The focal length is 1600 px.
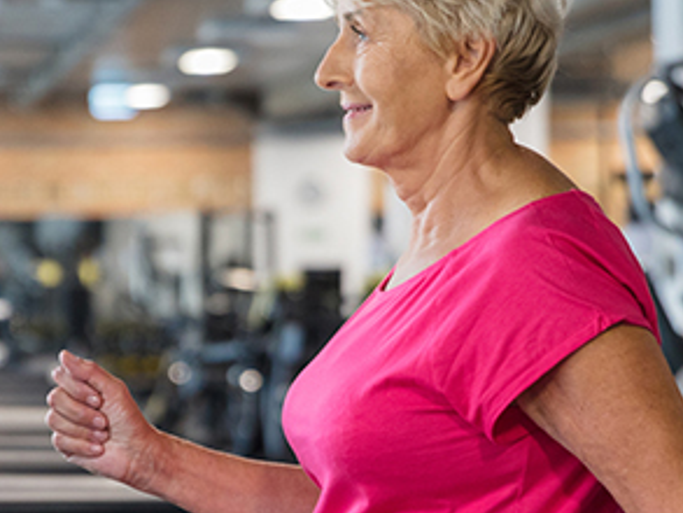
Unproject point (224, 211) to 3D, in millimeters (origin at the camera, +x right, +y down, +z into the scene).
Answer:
(-1272, -494, 17501)

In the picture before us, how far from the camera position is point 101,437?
1.63 meters

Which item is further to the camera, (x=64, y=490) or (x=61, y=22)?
(x=61, y=22)

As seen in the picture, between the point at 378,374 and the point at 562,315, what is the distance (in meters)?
0.17

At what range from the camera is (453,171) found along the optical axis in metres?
1.45

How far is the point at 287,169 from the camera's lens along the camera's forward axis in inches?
701

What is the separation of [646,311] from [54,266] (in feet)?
50.9

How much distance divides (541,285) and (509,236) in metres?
0.06

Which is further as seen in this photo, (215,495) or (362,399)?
(215,495)

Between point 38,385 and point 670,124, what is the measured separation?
15.3 ft

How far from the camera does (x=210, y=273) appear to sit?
16824 mm

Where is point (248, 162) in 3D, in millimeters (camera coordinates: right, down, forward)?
(-1079, -1087, 18568)

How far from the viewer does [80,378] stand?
1611 millimetres

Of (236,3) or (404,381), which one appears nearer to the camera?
(404,381)

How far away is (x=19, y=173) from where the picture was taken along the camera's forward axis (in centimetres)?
1810

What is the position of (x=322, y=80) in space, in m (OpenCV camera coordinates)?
(-0.02, -0.16, 1.47)

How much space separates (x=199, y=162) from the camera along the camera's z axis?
60.8 feet

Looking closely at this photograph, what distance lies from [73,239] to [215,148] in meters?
2.53

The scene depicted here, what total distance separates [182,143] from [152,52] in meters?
4.38

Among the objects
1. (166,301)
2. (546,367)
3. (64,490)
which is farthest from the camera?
(166,301)

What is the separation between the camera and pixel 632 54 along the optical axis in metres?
12.7

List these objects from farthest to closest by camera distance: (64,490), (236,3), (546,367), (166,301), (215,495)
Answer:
(166,301) > (236,3) > (64,490) > (215,495) > (546,367)

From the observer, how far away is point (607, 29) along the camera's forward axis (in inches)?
459
